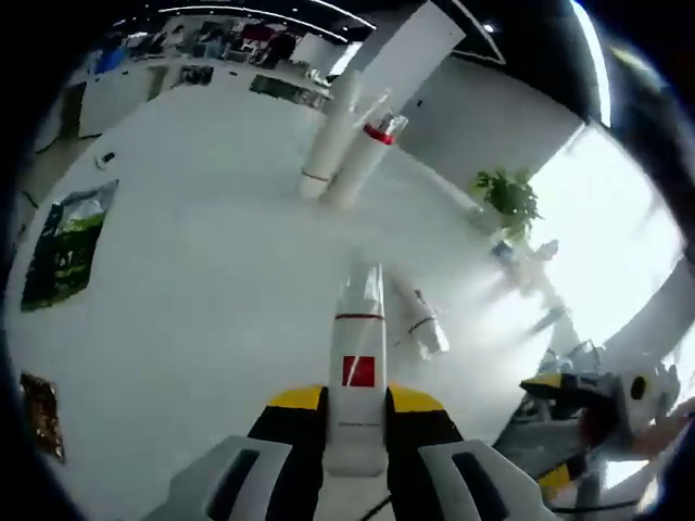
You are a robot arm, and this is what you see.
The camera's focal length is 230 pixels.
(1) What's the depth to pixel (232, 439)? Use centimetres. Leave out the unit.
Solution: 5.6
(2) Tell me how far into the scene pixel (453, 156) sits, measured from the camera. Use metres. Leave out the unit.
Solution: 2.298
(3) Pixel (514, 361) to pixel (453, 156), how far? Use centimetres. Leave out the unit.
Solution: 268.9
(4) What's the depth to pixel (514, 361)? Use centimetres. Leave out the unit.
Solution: 38.2
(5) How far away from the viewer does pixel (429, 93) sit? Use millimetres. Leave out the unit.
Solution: 2293
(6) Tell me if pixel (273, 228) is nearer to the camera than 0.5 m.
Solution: yes
